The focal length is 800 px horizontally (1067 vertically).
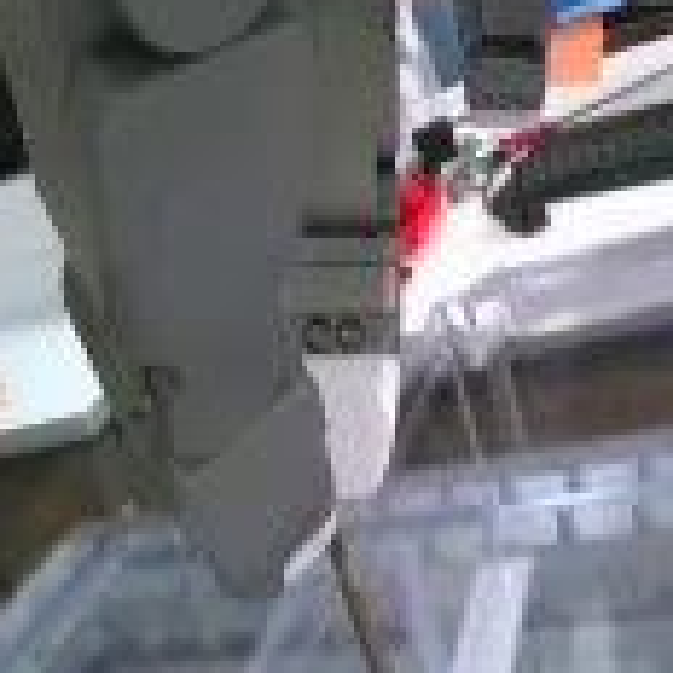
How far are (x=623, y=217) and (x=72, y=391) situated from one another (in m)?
0.517

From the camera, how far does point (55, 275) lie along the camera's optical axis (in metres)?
1.084

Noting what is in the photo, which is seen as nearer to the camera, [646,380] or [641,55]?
[646,380]

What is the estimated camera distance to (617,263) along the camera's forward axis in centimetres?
22.4

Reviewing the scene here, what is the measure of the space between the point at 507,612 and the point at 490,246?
0.483 meters

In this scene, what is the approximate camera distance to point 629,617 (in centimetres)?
21.1

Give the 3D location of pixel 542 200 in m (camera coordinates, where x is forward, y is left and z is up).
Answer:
(0.719, -0.191, 0.095)

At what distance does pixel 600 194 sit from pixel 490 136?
0.308 meters

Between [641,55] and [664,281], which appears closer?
[664,281]

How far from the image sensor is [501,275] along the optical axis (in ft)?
0.796

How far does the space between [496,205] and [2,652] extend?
512 mm

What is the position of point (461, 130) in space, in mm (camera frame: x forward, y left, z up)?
(1119, -178, 223)

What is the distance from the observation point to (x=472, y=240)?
0.718 m

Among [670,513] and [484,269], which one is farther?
[484,269]

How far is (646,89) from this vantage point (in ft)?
2.928

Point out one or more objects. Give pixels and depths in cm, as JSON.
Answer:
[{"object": "container", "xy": [646, 339], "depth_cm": 23.0}]

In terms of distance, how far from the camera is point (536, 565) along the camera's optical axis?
23.8cm

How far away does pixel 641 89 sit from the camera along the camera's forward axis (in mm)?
900
